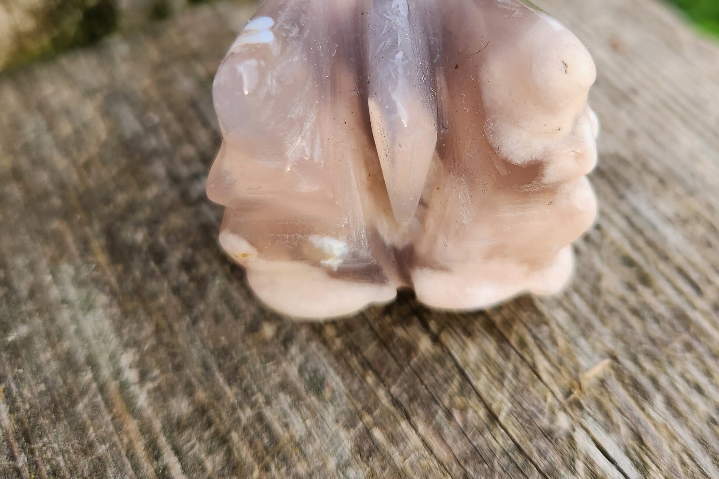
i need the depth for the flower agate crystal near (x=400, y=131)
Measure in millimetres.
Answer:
~122 mm
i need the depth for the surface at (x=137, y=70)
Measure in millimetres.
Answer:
~175 mm
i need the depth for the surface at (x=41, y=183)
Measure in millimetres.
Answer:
~154 mm
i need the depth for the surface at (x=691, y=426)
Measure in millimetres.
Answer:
~132 mm
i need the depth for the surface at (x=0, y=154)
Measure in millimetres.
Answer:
~158 mm
